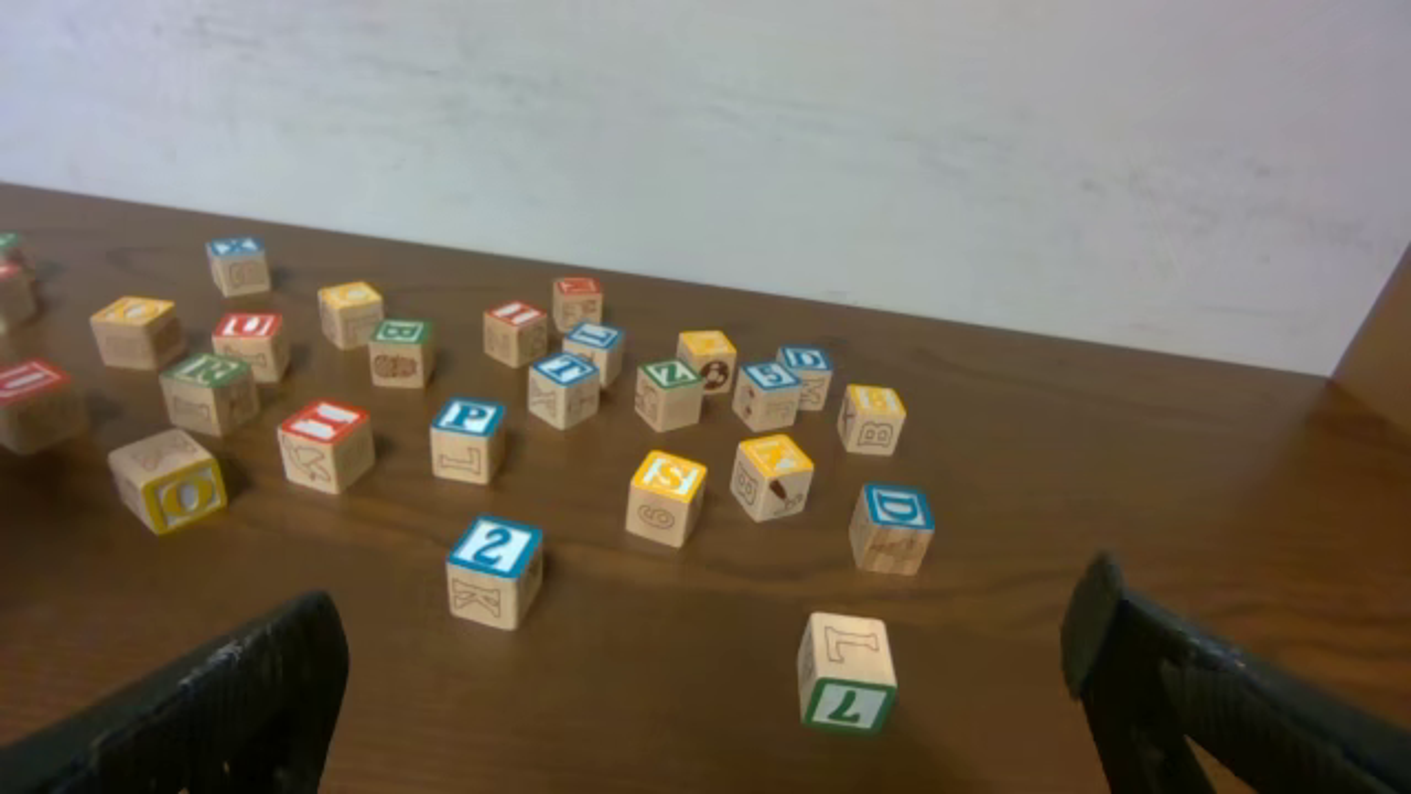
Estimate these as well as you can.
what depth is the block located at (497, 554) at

About 0.283 metres.

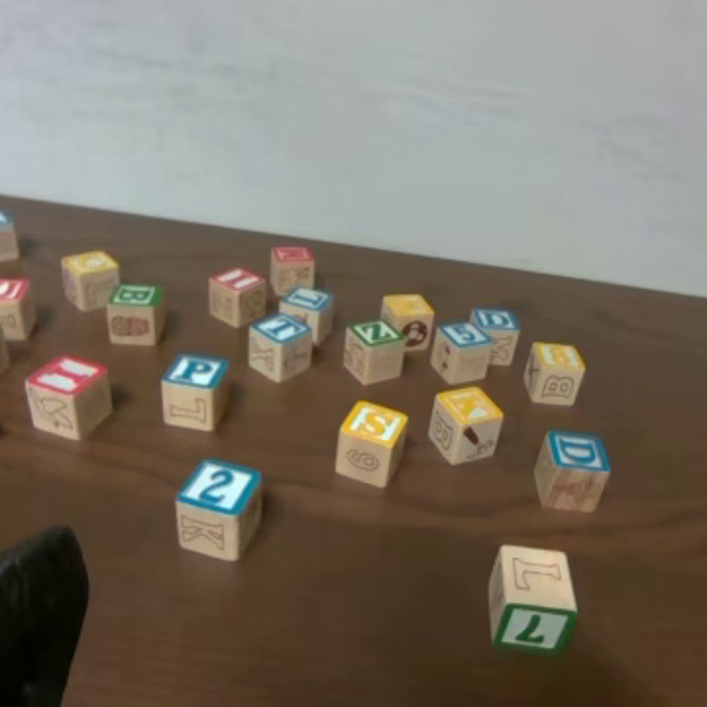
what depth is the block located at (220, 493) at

About 0.283 metres.

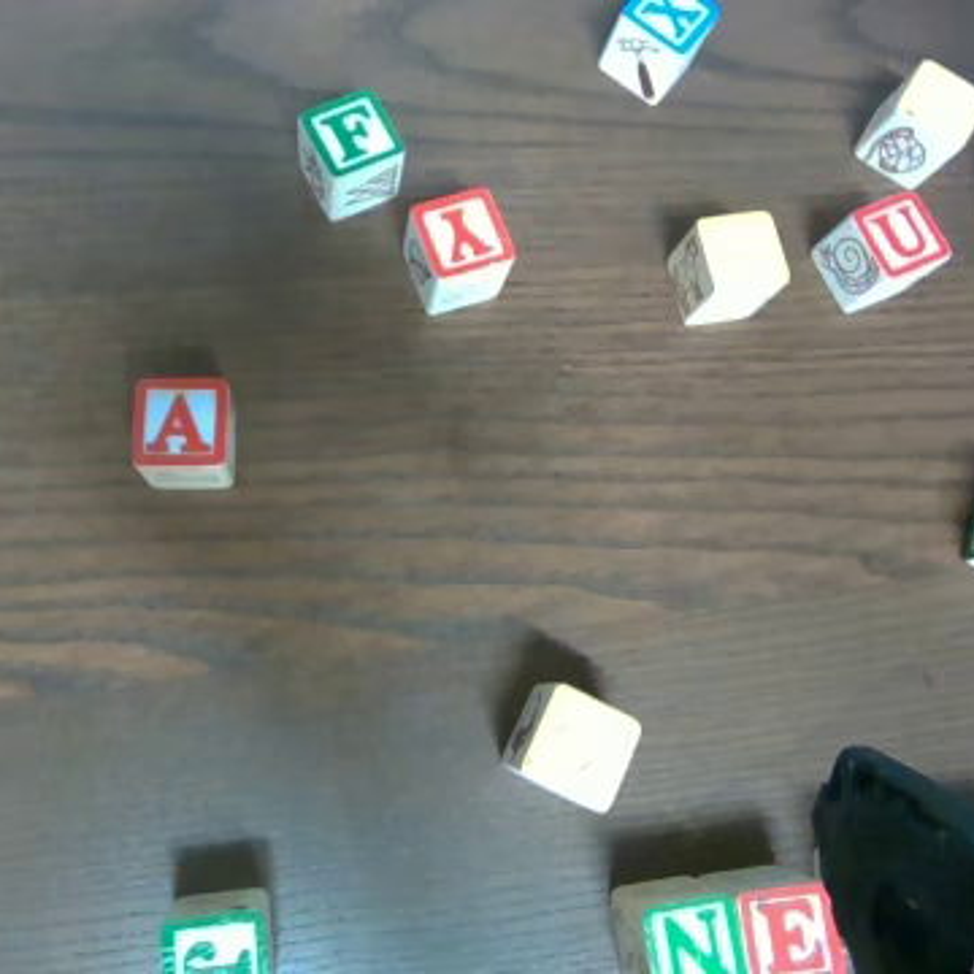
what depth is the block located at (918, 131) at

About 0.341 metres.

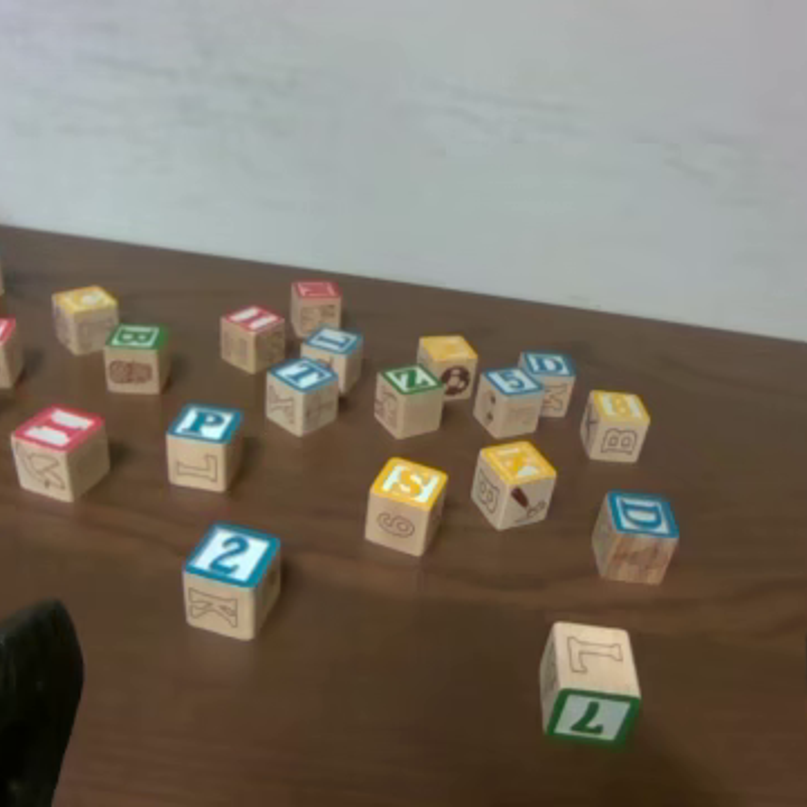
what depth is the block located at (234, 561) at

About 0.284 metres.

